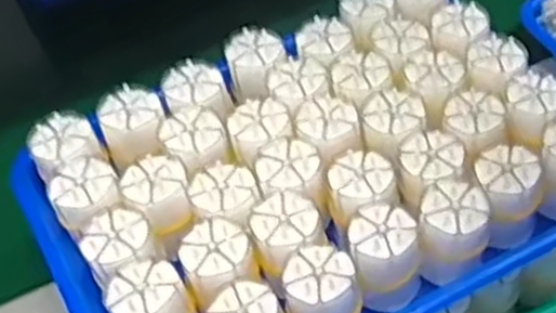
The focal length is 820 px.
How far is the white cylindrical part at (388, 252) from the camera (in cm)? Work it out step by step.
Edge pixels: (378, 204), (391, 312)
Real span ≈ 6.1 cm
Apparent span = √((391 − 378)² + (312 − 204)²) = 109 px
Distance = focal length × real span / apparent span = 820 × 6.1 / 109 = 45.9 cm
